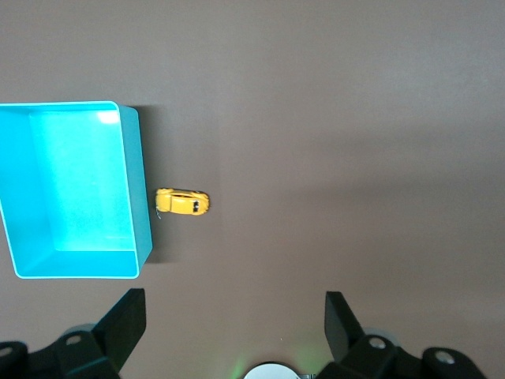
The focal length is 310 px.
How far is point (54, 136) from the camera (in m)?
0.613
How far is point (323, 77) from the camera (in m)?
0.574
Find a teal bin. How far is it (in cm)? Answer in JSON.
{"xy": [80, 181], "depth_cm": 63.4}
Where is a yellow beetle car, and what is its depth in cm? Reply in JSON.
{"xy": [182, 203], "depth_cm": 61.1}
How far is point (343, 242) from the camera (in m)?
0.649
